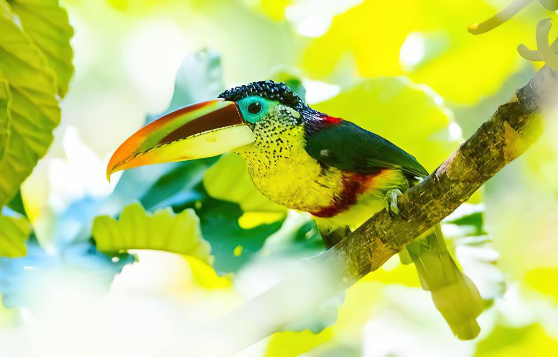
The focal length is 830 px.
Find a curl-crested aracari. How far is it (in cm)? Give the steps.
Location: (310, 173)
Endpoints: (182, 109), (480, 298)
Size in pixels = √((480 − 182)² + (298 − 109)²) = 353 px
Physical size ≈ 26.5 cm
Depth = focal length × physical size / size in pixels = 830 × 26.5 / 353 = 62.3 cm
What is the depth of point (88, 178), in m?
0.756
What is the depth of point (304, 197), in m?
0.614
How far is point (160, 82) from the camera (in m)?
0.763
